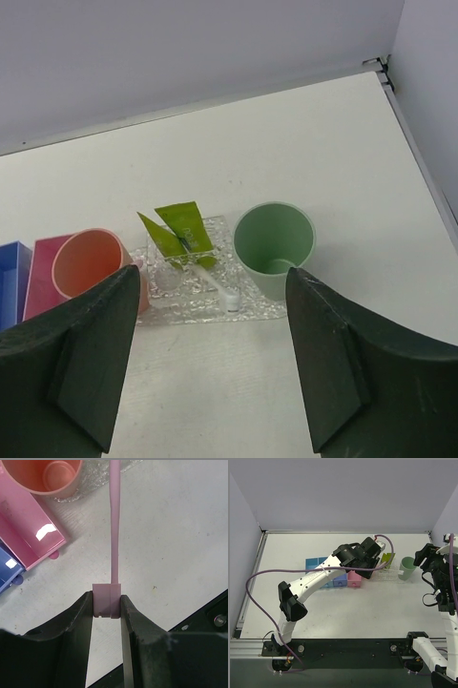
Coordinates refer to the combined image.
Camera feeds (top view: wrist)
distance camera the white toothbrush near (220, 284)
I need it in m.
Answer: 0.515m
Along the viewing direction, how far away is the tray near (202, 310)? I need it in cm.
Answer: 50.7cm
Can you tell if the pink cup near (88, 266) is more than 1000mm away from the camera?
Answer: no
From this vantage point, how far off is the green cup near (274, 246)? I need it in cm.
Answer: 48.9cm
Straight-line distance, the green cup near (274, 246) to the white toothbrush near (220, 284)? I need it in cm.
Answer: 9.4cm
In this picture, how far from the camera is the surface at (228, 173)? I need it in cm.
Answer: 60.1cm
